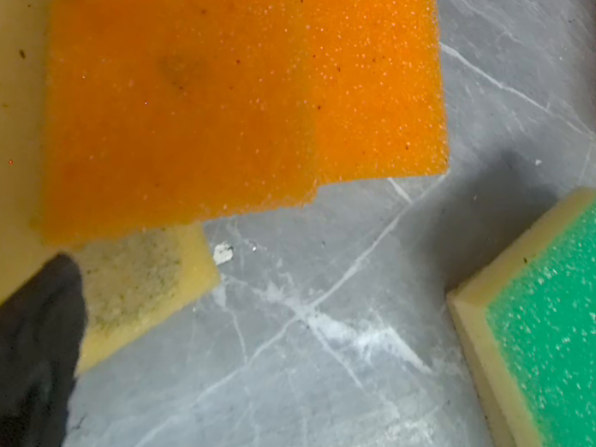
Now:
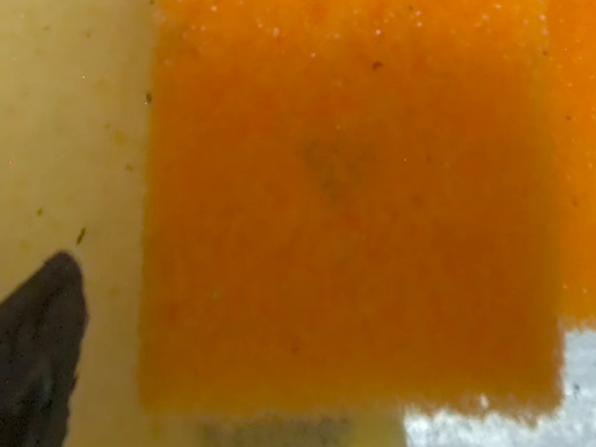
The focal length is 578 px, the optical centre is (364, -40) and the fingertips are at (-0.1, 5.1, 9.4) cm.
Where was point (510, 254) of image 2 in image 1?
[287, 116]
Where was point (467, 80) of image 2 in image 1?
[260, 18]
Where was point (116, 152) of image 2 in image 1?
out of view
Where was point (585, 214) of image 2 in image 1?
[325, 112]
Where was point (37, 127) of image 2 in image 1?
out of view
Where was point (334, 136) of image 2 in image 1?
[178, 52]
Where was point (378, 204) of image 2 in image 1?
[208, 91]
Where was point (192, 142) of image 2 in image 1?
[83, 58]
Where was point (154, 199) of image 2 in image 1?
[55, 97]
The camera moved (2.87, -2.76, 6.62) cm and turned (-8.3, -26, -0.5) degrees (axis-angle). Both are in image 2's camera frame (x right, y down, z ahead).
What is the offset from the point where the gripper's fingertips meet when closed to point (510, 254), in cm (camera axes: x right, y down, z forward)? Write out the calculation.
Match in image 1: (287, 116)
Lens distortion: small
Corrected for the turn = (287, 116) rotated by (8.3, 26, 0.5) degrees = (554, 33)
Disparity in y = 33 - 254 = -221 px
Pixels from centre = 33 - (-40) = 73 px
Depth = (focal length * move down - pixels from centre * move ahead) / disparity = (578 * (-2.76) - 73 * 6.62) / (-221) = (-1595.28 - 483.26) / (-221) = -2078.54 / (-221) = 9.4 cm
Right of the camera: about 2.4 cm
Down from the camera: about 4.5 cm
Offset = (right, down, depth) - fingertips = (2.4, 4.5, 9.4) - (-0.1, 5.1, 9.4) = (2.5, -0.6, 0.0) cm
Is that point where the fingertips would close? maybe
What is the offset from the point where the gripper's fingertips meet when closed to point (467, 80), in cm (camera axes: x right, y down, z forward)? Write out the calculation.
Match in image 1: (260, 18)
Lens distortion: small
Corrected for the turn = (260, 18) rotated by (8.3, 26, 0.5) degrees = (528, -67)
Disparity in y = -67 - 80 = -147 px
Pixels from centre = -67 - (-40) = -27 px
Depth = (focal length * move down - pixels from centre * move ahead) / disparity = (578 * (-2.76) - (-27) * 6.62) / (-147) = (-1595.28 - (-178.74)) / (-147) = -1416.54 / (-147) = 9.6 cm
Right of the camera = (x - centre x) * depth / focal length = (467 - 364) * 9.6 / 578 = 1.7 cm
Down from the camera = (y - centre y) * depth / focal length = (80 - (-40)) * 9.6 / 578 = 2.0 cm
Offset = (right, down, depth) - fingertips = (1.7, 2.0, 9.6) - (-0.1, 5.1, 9.4) = (1.8, -3.1, 0.2) cm
Is that point where the fingertips would close? no
